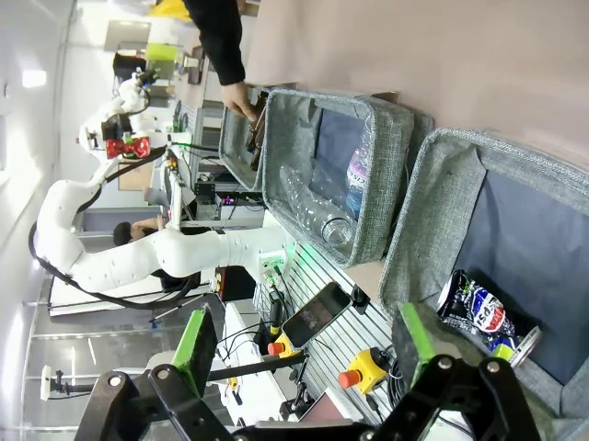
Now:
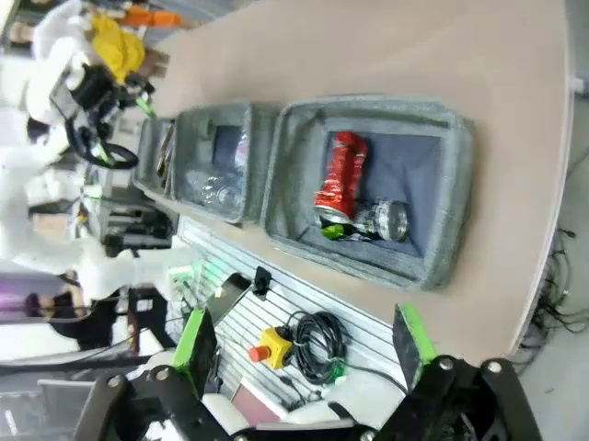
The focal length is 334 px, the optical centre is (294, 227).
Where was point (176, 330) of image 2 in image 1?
[262, 307]
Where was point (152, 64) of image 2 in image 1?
[242, 2]
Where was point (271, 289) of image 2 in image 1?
[370, 304]
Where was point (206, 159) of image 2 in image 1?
[306, 152]
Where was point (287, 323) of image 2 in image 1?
[385, 350]
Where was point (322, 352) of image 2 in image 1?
hidden
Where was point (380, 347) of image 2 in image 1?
hidden
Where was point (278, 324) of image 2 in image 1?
[375, 345]
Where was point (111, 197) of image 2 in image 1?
[201, 145]
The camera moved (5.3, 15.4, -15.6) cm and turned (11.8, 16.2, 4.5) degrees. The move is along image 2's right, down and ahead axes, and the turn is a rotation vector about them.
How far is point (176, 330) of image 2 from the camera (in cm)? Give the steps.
Same point in image 1: (262, 307)
Lens distortion: too large to triangulate
Depth by eye ≈ 119.9 cm
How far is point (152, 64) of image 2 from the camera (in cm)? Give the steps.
Same point in image 1: (242, 2)
Lens distortion: too large to triangulate
Depth by eye ≈ 237.5 cm
